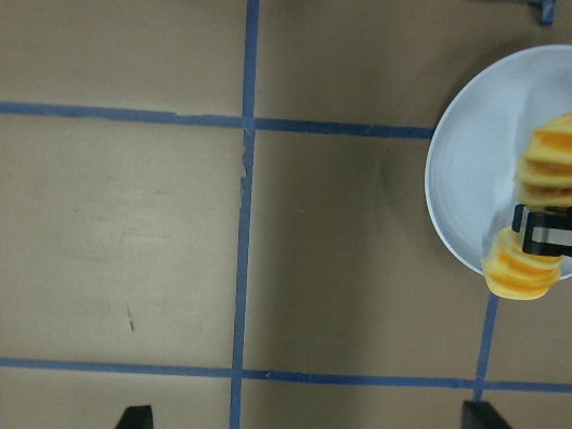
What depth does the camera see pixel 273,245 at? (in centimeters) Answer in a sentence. Along the camera's viewing axis, pixel 273,245 is 46.0 centimeters out.
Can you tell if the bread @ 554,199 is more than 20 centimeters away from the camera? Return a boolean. True
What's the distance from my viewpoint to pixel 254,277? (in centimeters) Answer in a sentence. Pixel 254,277 has a depth from the camera of 46.5 centimeters.
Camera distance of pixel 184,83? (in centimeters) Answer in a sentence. The camera is separated from pixel 184,83 by 42.6 centimeters.
